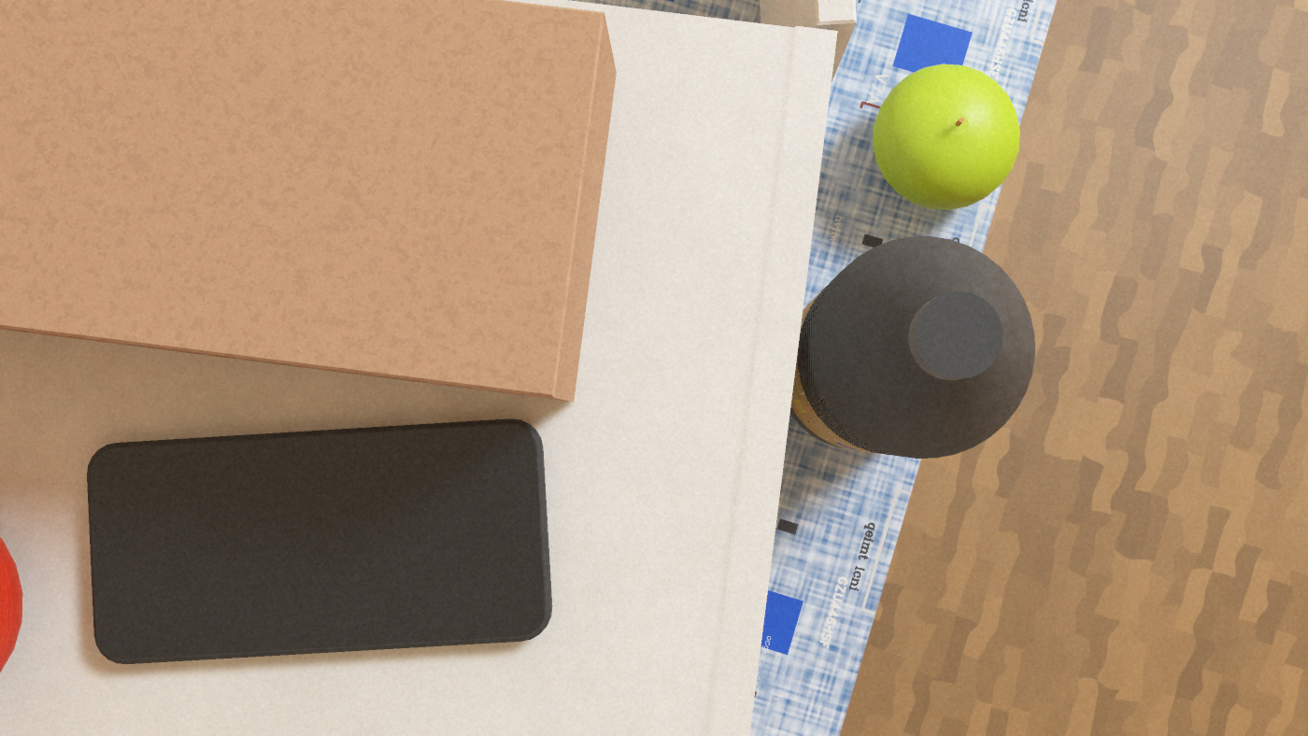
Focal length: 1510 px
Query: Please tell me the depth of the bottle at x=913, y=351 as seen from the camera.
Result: About 0.527 m.
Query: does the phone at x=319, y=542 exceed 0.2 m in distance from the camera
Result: Yes.
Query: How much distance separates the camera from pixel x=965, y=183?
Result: About 0.770 m.
